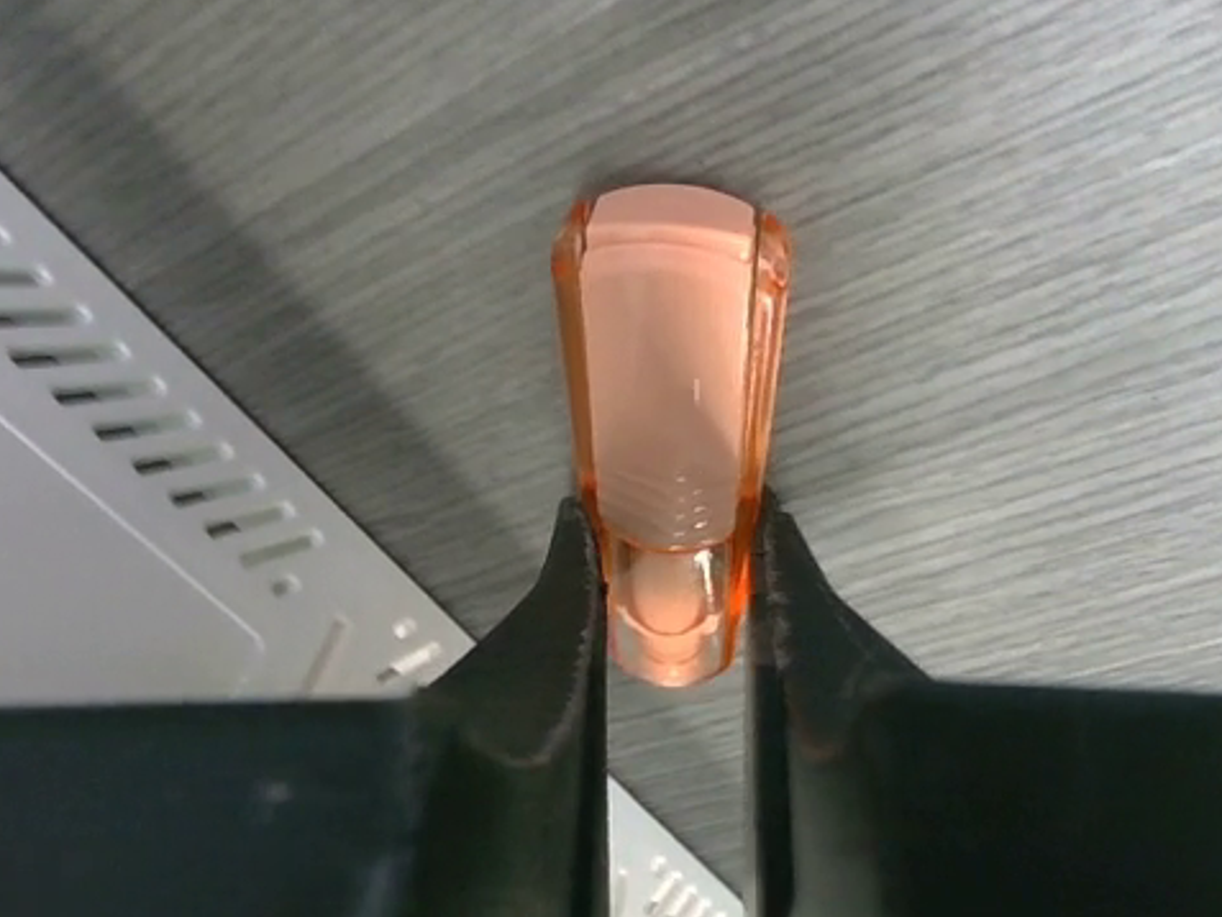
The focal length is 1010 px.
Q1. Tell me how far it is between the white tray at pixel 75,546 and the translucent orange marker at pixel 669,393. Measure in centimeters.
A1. 7.3 centimeters

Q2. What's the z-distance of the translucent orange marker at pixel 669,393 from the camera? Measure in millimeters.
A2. 121 millimeters

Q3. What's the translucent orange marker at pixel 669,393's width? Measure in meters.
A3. 0.025 meters

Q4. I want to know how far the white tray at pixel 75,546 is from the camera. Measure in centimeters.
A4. 11.8 centimeters

